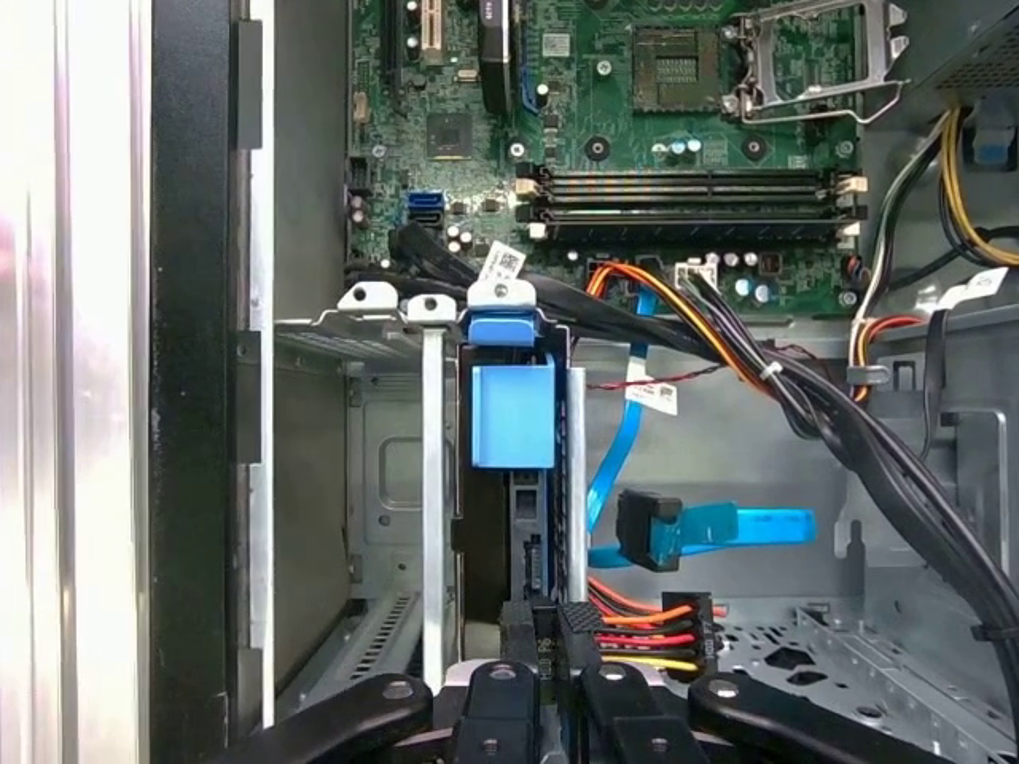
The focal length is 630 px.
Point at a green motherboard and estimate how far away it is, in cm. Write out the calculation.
Location: (621, 80)
Edges: (355, 158), (858, 158)
Size in pixels = 858 - 355 = 503 px
Real size: about 24.0 cm
Depth = focal length * real size / size in pixels = 630 * 24.0 / 503 = 30.1 cm
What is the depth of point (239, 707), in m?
0.149
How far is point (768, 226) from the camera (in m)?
0.277
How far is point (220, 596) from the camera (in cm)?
14.5
